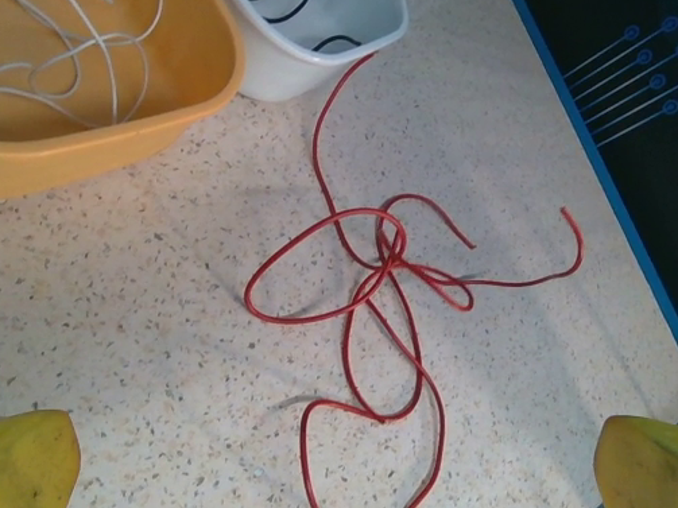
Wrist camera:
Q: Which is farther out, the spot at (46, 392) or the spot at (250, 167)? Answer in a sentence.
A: Of the spot at (46, 392) and the spot at (250, 167), the one farther from the camera is the spot at (250, 167).
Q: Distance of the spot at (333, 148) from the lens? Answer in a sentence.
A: The spot at (333, 148) has a depth from the camera of 0.374 metres.
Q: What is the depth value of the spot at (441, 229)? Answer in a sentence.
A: The camera is separated from the spot at (441, 229) by 0.417 metres.
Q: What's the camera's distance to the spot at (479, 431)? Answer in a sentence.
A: Judging by eye, the spot at (479, 431) is 0.356 metres from the camera.
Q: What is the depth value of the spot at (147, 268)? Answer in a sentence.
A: Seen from the camera, the spot at (147, 268) lies at a depth of 0.257 metres.
